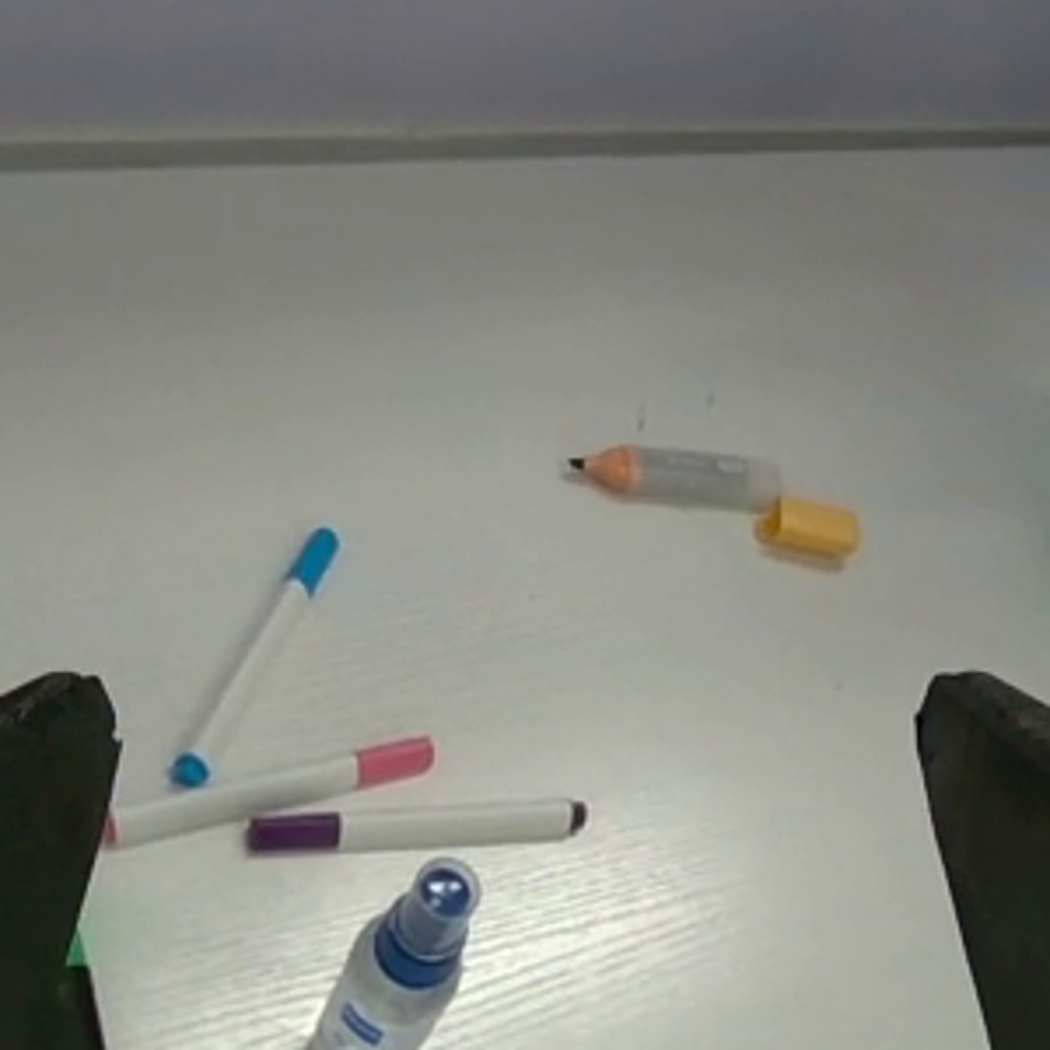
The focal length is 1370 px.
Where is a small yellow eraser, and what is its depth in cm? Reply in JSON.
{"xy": [803, 526], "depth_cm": 61.8}
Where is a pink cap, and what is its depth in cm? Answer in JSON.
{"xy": [404, 757], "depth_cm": 49.5}
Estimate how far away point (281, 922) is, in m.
0.452
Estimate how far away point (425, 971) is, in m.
0.354
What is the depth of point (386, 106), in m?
0.743
